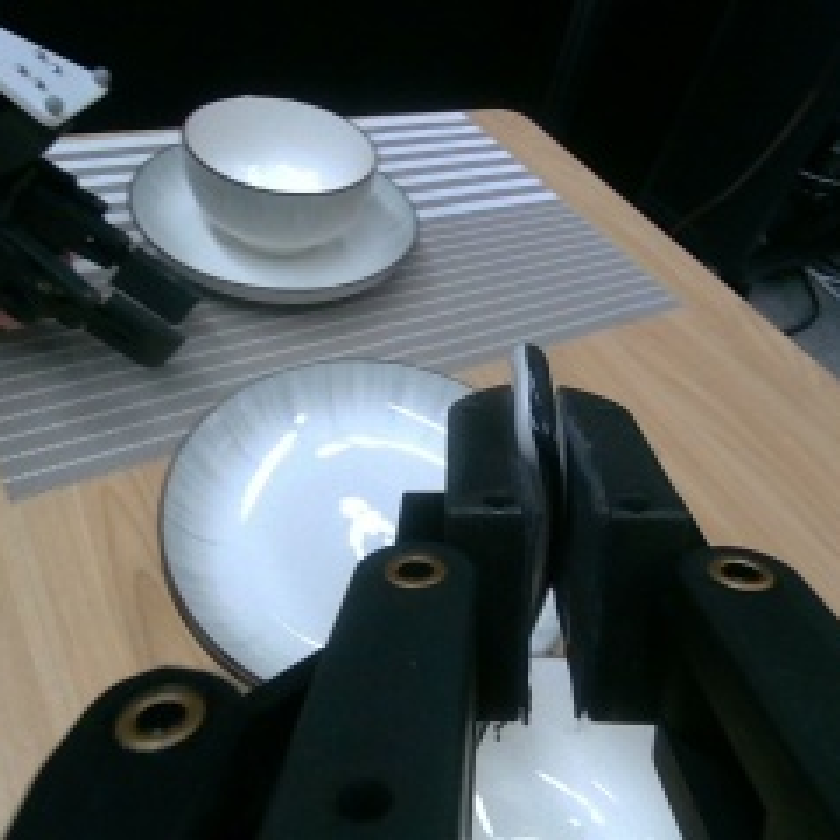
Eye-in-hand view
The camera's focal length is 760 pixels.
Question: Would a small pan to the left move the bowl at column 281, row 159 closer to the edge of the picture?
Answer: no

Question: Which side edge, left or right, could the plate at column 218, row 267 reach only after the longer sideways trip?
Answer: right

